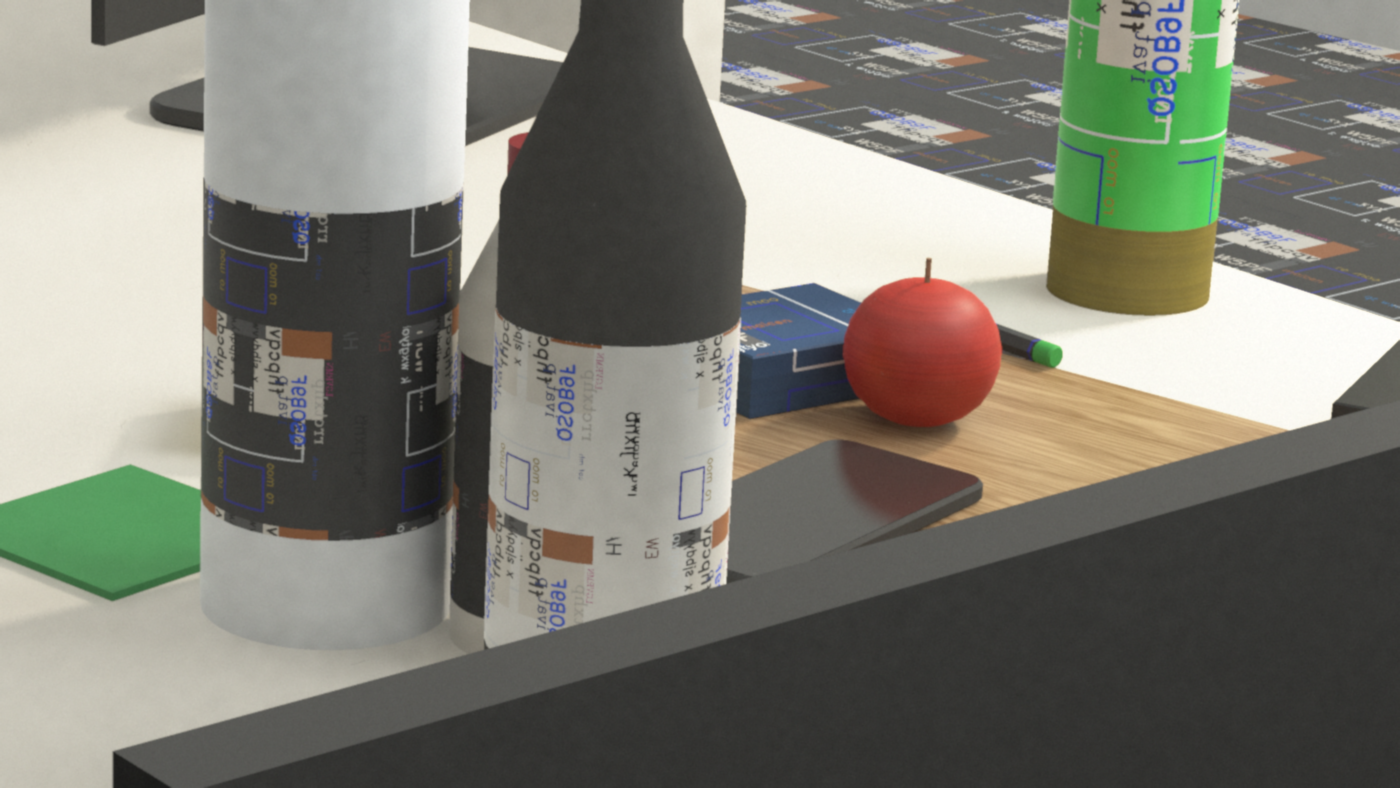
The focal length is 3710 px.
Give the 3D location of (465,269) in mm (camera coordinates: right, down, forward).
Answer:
(-108, -57, 1705)

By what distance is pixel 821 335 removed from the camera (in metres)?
1.54

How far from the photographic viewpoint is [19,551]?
1331mm

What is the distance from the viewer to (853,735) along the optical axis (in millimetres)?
686

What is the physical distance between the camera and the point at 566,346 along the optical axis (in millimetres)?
1116

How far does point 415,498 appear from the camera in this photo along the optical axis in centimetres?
126.4

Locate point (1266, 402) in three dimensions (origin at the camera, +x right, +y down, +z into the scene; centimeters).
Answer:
(24.1, 0.4, 157.8)

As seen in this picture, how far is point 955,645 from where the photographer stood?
69.9 cm

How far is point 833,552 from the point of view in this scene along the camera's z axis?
1.36 metres

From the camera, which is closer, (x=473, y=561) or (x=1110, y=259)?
(x=473, y=561)

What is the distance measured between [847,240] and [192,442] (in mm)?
432

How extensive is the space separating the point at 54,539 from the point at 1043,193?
326.4cm

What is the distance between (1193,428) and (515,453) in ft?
1.57

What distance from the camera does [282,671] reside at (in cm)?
124.7

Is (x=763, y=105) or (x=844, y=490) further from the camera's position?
(x=763, y=105)

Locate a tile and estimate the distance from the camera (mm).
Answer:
(107, 532), 1353 mm

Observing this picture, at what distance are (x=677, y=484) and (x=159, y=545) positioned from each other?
0.932 feet
